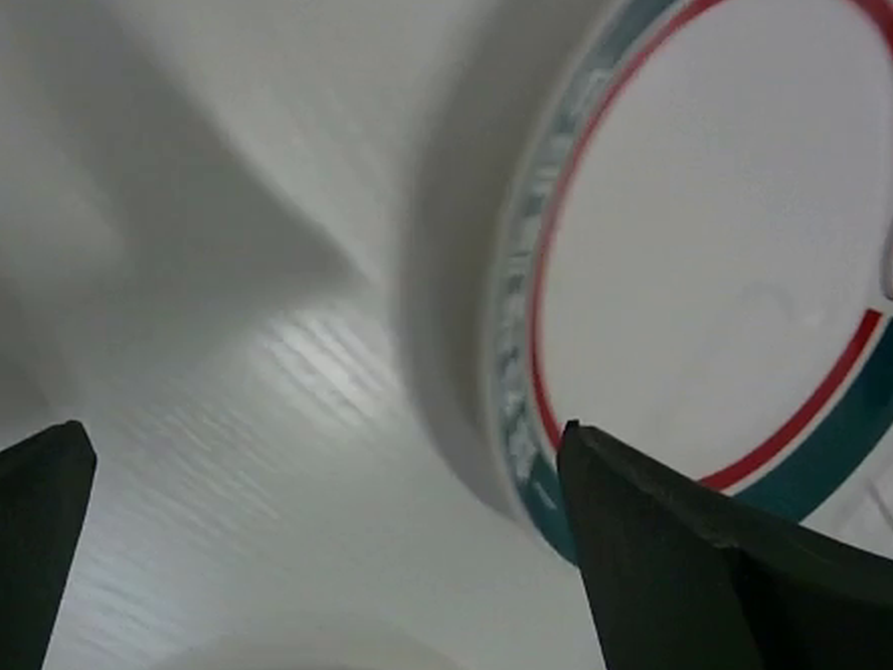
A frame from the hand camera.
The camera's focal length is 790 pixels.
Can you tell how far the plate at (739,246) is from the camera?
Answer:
From the lens, the plate at (739,246) is about 228 mm away.
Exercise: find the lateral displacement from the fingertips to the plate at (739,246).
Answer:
The left/right displacement of the plate at (739,246) relative to the tool tip is 119 mm right.
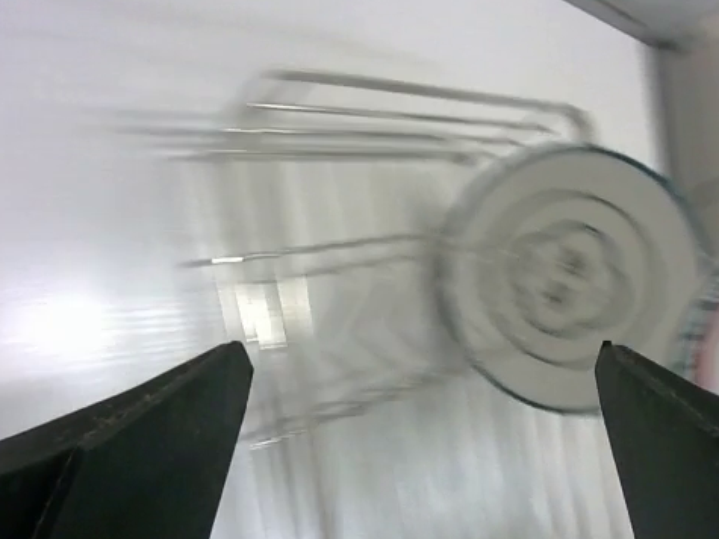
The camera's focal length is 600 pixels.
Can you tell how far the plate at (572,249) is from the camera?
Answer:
From the lens, the plate at (572,249) is about 453 mm away.
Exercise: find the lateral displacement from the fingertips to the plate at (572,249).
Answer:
The left/right displacement of the plate at (572,249) relative to the tool tip is 105 mm right.
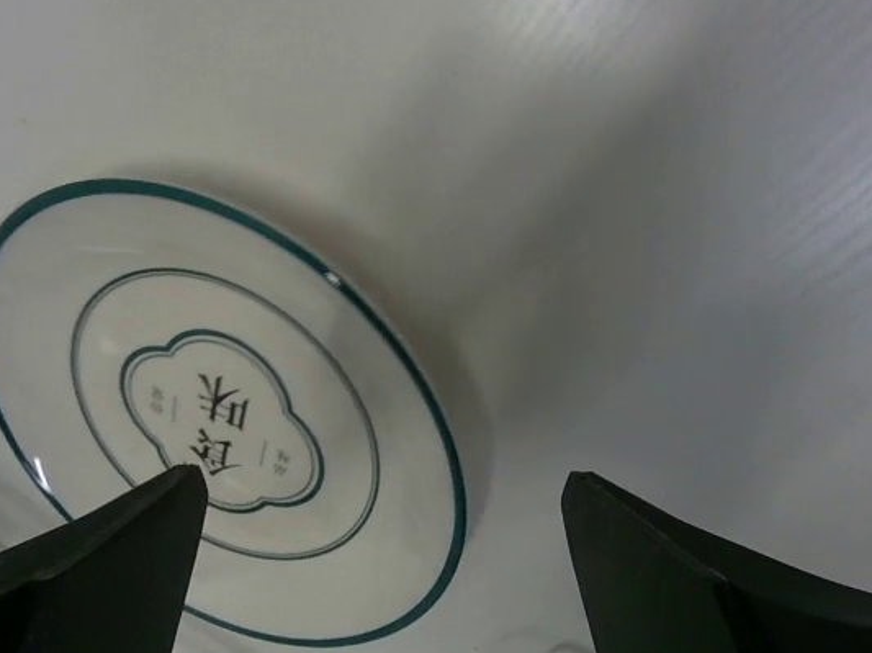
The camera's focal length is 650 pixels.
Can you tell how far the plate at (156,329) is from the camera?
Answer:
From the lens, the plate at (156,329) is about 234 mm away.
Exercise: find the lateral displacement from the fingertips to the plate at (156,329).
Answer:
The left/right displacement of the plate at (156,329) relative to the tool tip is 82 mm left.
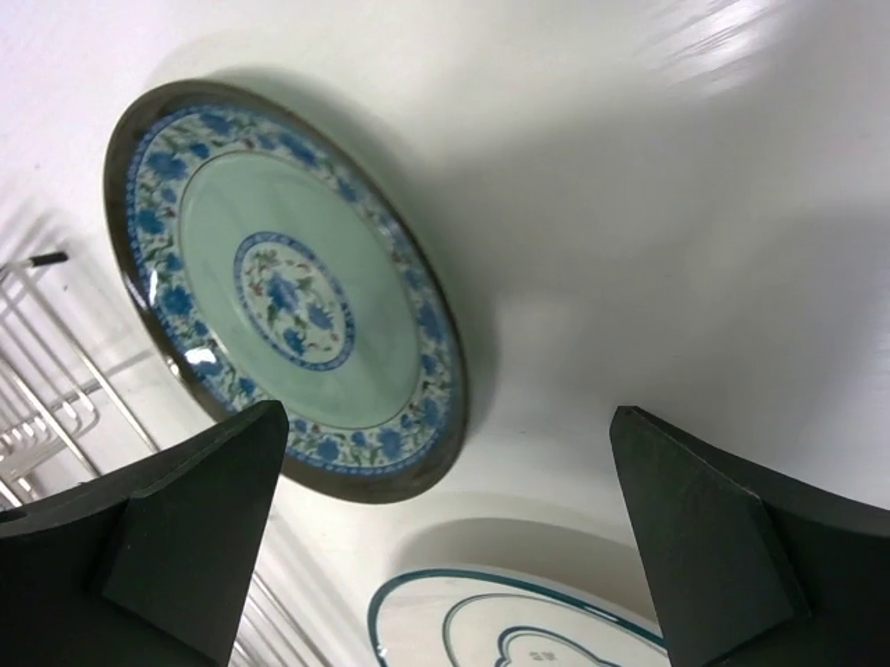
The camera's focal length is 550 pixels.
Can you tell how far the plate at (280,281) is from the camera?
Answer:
From the lens, the plate at (280,281) is about 181 mm away.
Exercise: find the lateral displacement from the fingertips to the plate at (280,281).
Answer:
The left/right displacement of the plate at (280,281) relative to the tool tip is 55 mm left.
